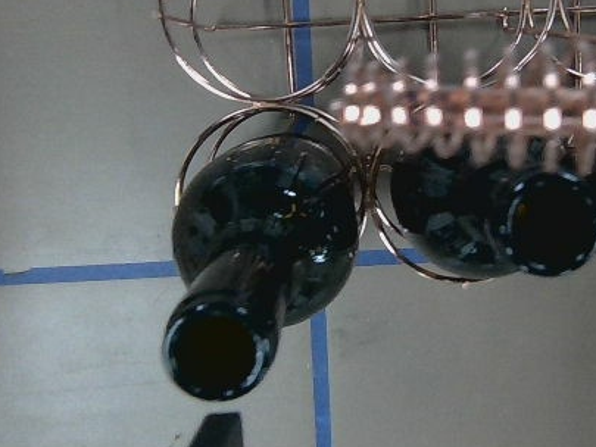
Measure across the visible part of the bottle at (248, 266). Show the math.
Physical span ≈ 6.4 cm
Opposite edges: (176, 261), (349, 274)
Span in pixels = √((349 - 176)² + (274 - 261)²) = 173 px
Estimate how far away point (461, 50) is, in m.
0.412
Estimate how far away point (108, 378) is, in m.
0.425
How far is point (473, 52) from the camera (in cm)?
41.2
